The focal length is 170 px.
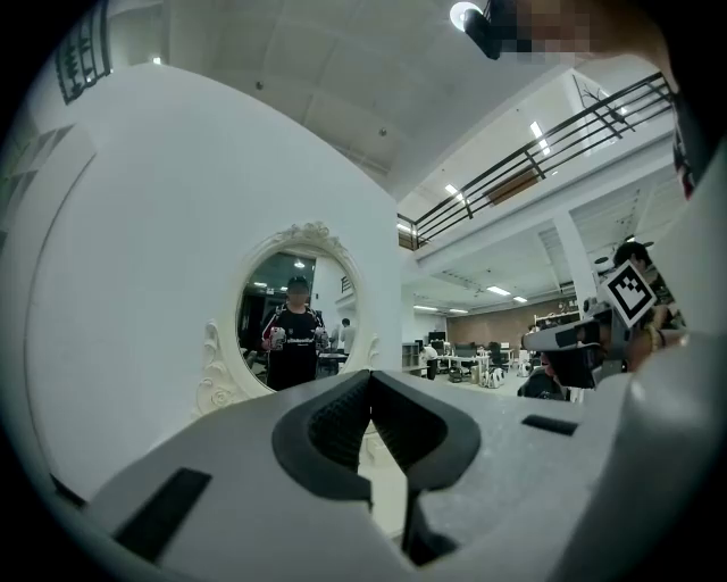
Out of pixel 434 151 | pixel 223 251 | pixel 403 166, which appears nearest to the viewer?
pixel 223 251

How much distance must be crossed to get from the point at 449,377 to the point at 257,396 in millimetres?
5737

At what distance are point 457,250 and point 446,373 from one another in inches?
171.72

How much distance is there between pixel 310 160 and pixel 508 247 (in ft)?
9.335

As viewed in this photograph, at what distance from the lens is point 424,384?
8.3cm

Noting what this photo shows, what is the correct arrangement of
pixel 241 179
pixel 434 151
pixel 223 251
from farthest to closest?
pixel 434 151, pixel 241 179, pixel 223 251

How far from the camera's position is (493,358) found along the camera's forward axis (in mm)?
4691

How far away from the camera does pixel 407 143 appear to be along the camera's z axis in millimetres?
3504

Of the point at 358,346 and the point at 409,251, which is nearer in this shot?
the point at 358,346

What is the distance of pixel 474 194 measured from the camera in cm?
268.0

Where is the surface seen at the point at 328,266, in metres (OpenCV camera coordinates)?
(-0.153, -0.087, 0.690)

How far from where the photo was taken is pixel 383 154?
3853mm

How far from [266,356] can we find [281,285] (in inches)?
9.83

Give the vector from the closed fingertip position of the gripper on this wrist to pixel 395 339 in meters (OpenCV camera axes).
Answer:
(0.134, 0.193, 0.681)

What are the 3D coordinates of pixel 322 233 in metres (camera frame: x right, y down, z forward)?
(-0.175, -0.216, 0.653)

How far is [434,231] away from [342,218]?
3210 mm

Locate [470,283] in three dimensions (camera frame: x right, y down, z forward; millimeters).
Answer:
(2724, -108, 4054)

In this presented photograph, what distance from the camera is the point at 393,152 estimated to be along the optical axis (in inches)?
149.32

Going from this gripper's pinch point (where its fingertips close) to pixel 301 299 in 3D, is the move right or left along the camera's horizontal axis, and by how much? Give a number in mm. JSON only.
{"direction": "left", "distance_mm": 245}

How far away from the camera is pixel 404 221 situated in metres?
3.501

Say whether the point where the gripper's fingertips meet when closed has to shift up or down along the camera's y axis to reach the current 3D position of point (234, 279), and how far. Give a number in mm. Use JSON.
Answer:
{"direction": "up", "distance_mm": 82}

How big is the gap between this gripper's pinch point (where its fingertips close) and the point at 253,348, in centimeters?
55.1

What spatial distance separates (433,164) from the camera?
3301 mm

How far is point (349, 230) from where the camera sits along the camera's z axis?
775 millimetres

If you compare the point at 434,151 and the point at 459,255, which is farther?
the point at 434,151

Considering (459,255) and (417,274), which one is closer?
(459,255)

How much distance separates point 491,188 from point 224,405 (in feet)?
12.588
